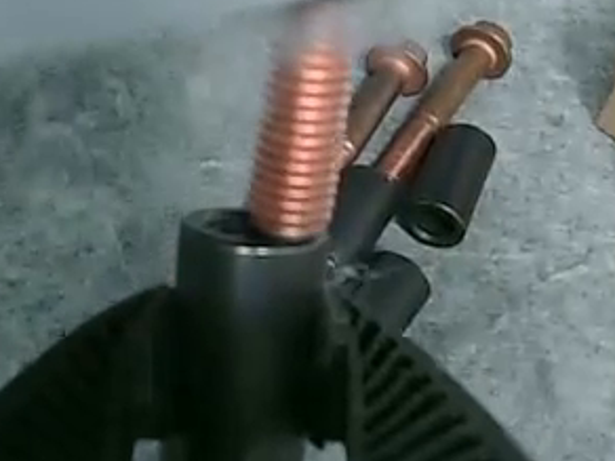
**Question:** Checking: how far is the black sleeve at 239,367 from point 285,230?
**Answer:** Roughly 0.017 m.

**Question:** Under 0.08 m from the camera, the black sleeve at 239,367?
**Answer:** no

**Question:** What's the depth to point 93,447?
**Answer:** Roughly 0.097 m.

